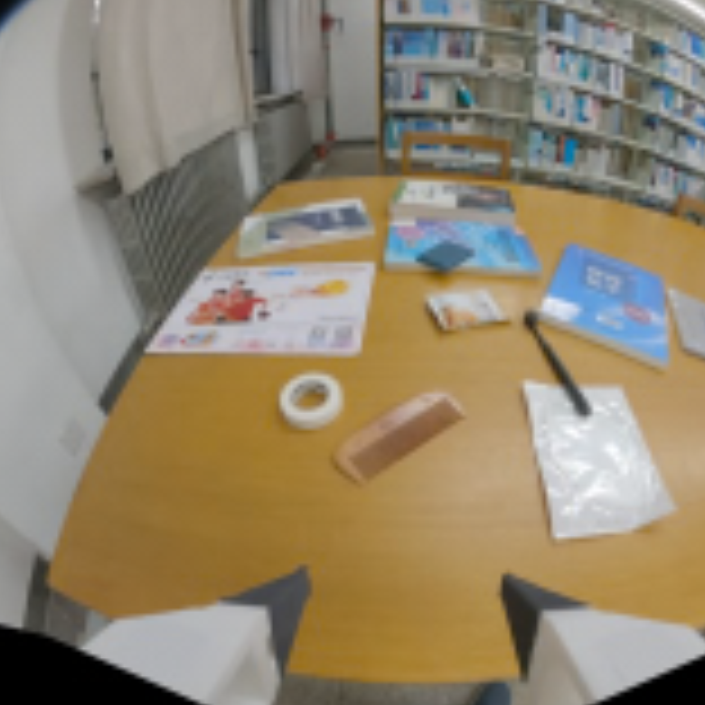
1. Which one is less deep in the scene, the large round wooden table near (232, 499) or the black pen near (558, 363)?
the large round wooden table
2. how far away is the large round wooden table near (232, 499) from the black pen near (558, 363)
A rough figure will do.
approx. 396mm
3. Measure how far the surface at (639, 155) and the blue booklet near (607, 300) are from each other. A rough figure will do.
approx. 2558mm
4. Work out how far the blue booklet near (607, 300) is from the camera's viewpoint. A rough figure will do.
approx. 526mm
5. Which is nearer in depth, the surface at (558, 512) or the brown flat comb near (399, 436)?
the surface at (558, 512)
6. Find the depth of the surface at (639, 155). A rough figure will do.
approx. 1981mm
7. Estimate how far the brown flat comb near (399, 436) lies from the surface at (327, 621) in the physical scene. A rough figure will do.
approx. 192mm
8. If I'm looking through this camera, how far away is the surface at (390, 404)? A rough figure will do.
approx. 419mm
